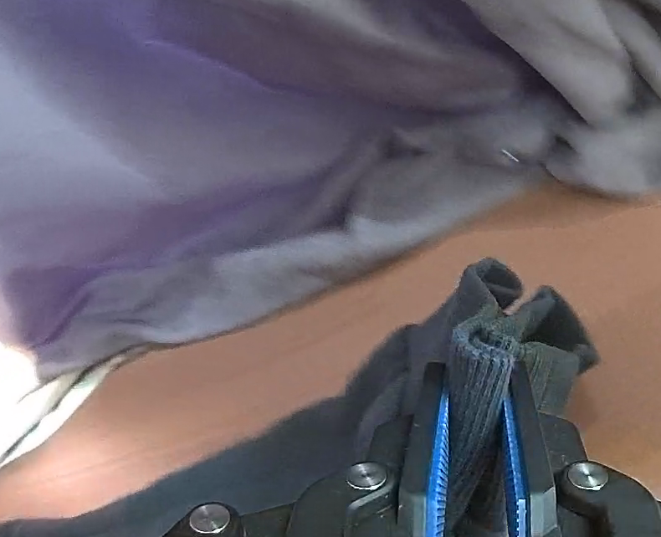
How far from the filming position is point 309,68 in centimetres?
29.5

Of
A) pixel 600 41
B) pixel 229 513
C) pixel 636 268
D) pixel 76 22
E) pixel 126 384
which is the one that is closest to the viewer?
pixel 229 513

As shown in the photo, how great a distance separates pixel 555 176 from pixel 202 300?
280mm

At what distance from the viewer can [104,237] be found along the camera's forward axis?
13.64 inches

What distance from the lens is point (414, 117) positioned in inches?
13.23

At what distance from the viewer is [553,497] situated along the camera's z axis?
6.9cm

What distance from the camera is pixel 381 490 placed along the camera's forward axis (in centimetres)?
7.7

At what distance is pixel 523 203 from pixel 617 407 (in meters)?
0.167

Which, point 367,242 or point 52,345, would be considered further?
point 52,345

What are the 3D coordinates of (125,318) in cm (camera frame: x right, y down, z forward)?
(-18.3, 4.5, 42.8)

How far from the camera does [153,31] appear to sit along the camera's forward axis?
31.4cm

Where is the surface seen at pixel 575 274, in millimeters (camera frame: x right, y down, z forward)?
(132, 5, 257)

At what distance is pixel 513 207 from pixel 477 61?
103 millimetres

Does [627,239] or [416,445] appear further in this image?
[627,239]

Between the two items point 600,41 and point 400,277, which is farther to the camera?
point 400,277

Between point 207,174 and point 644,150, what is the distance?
0.936 ft

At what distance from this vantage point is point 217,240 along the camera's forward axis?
39.2cm

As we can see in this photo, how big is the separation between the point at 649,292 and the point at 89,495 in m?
0.410

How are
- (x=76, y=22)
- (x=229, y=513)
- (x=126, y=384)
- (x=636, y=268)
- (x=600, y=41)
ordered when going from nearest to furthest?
(x=229, y=513), (x=600, y=41), (x=636, y=268), (x=76, y=22), (x=126, y=384)

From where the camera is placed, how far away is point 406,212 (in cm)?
34.2

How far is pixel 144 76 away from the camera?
1.057ft

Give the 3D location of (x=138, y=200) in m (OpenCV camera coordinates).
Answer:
(-0.132, -0.042, 0.329)

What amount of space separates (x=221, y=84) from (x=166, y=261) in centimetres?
14.6
